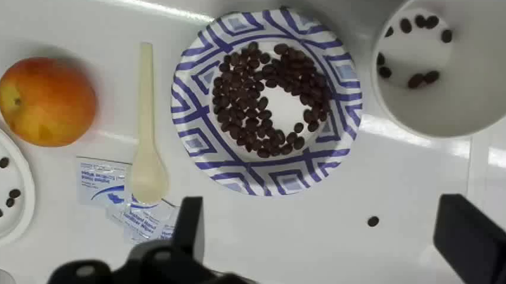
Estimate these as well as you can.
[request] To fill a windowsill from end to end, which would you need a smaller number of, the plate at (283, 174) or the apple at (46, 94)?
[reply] the plate
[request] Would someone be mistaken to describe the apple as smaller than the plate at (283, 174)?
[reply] no
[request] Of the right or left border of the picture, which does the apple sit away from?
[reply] right
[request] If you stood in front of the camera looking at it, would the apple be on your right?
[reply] yes
